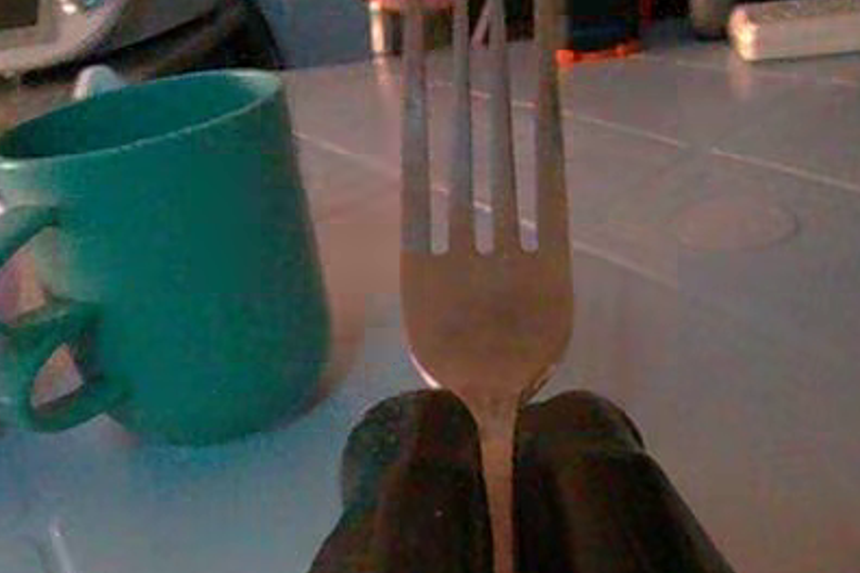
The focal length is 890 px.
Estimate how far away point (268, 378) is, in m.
0.243
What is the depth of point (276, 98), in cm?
21.9
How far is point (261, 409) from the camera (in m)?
0.248
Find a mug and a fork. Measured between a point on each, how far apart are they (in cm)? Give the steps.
Mug: pixel (148, 259), depth ≈ 21.3 cm
Fork: pixel (489, 315), depth ≈ 11.5 cm
Offset across the image ≈ 7.5 cm
Depth offset = 21.3 − 11.5 = 9.8 cm
Distance = √(offset across the image² + depth offset²) = √(7.5² + 9.8²) = 12.3 cm
